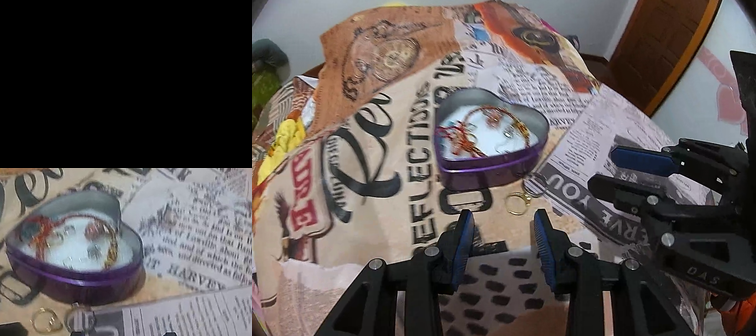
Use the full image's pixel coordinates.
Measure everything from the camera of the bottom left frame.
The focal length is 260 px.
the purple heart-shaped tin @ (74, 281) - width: 10 centimeters
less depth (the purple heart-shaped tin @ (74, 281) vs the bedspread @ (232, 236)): the purple heart-shaped tin
